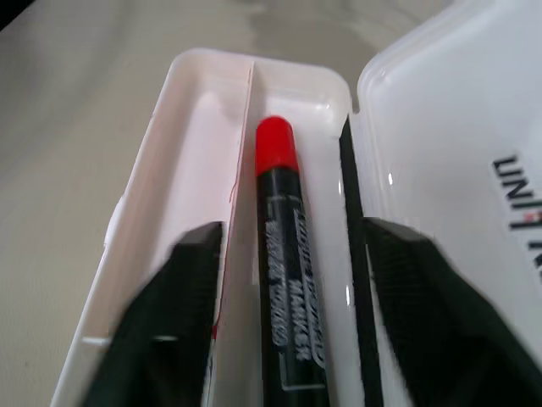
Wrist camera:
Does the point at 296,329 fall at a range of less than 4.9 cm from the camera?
no
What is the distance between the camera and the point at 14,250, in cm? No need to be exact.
roughly 12 cm
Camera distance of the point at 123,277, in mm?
roughly 118 mm
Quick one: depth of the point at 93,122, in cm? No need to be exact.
roughly 16 cm
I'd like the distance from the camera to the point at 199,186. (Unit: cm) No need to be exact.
roughly 14 cm
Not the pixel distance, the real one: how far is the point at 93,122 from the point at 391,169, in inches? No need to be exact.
roughly 5 in
